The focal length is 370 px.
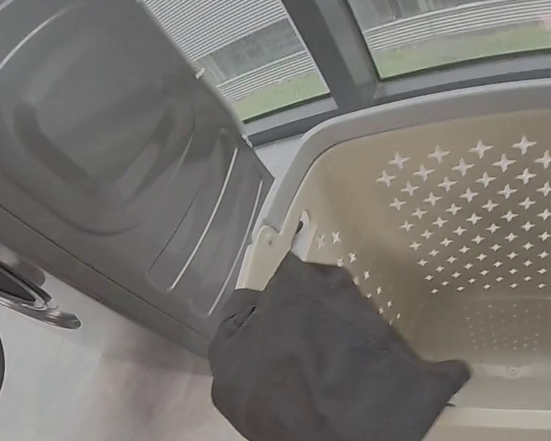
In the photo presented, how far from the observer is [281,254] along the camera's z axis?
318 millimetres

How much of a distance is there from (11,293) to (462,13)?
110.1 centimetres

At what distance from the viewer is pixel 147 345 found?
583 mm

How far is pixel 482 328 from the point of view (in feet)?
1.545

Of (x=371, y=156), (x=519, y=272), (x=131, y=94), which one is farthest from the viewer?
(x=131, y=94)

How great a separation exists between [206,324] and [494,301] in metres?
0.444

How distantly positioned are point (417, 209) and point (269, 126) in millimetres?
778

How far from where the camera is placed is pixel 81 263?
0.418 metres

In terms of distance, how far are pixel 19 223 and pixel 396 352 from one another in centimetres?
39.1

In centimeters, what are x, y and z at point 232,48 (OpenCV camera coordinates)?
(-12.4, -46.6, 100.0)

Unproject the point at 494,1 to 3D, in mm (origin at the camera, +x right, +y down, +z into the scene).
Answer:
(450, -509, 690)

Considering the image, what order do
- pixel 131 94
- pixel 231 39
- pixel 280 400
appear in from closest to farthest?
1. pixel 280 400
2. pixel 131 94
3. pixel 231 39

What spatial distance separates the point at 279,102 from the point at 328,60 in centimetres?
32.3

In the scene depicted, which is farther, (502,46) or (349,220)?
(502,46)

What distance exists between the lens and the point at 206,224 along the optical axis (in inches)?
23.23

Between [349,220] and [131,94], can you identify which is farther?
[131,94]

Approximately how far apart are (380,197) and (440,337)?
0.849 ft

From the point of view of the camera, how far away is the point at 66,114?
424 millimetres

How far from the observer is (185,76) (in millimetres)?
589

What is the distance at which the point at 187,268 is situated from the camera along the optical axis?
547 millimetres

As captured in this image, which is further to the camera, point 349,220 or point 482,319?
point 482,319

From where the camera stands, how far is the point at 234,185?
65.2 cm

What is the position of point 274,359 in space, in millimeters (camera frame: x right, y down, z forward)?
(-2, 76, 198)
